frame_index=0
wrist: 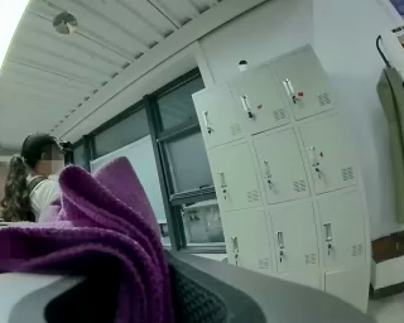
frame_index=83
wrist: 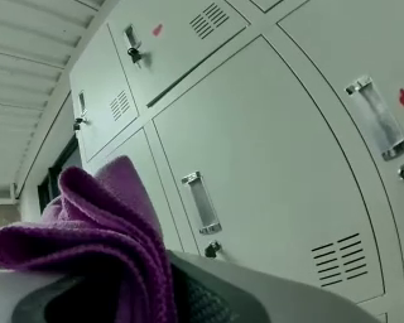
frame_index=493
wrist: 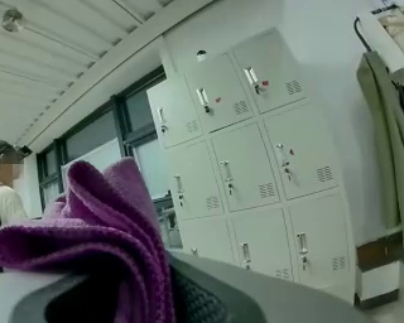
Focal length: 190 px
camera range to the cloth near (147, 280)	0.08 metres
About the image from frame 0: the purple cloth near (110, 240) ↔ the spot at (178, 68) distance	2.59 metres
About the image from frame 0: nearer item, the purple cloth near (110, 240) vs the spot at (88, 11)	the purple cloth near (110, 240)
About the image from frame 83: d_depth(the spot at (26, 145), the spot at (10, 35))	1.32 metres
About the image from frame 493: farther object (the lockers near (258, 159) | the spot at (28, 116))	the spot at (28, 116)
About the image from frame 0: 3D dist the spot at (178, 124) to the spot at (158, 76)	0.70 metres
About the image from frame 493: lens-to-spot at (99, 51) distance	1.88 metres
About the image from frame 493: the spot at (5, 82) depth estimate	1.48 metres
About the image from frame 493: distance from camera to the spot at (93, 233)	0.07 metres
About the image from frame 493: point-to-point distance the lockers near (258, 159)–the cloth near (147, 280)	1.02 metres
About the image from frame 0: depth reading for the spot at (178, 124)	2.47 metres
